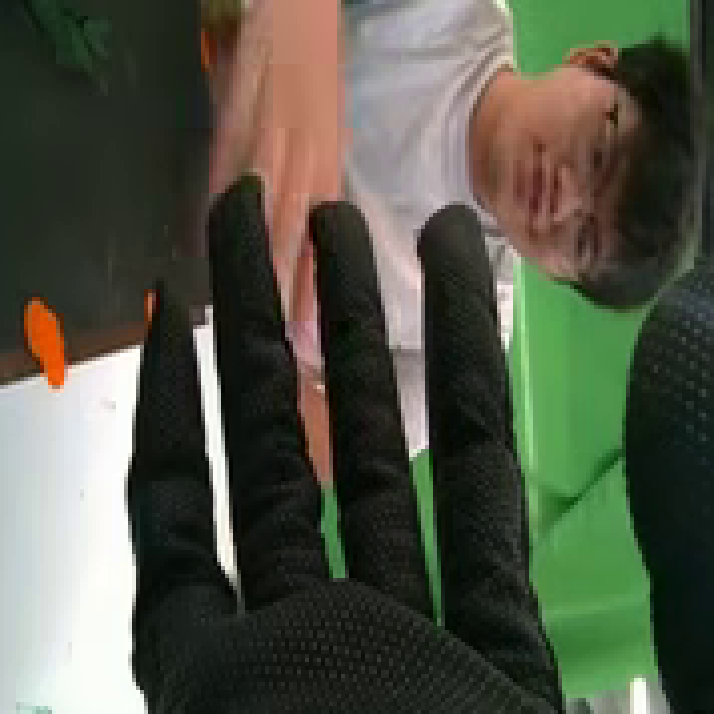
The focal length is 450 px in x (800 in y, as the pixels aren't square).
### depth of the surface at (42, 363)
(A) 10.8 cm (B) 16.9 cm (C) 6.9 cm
(B)

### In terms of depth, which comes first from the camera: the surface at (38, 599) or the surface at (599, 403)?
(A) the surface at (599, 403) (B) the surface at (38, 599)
(B)

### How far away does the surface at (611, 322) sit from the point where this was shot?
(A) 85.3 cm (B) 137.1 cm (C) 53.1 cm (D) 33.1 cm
(B)

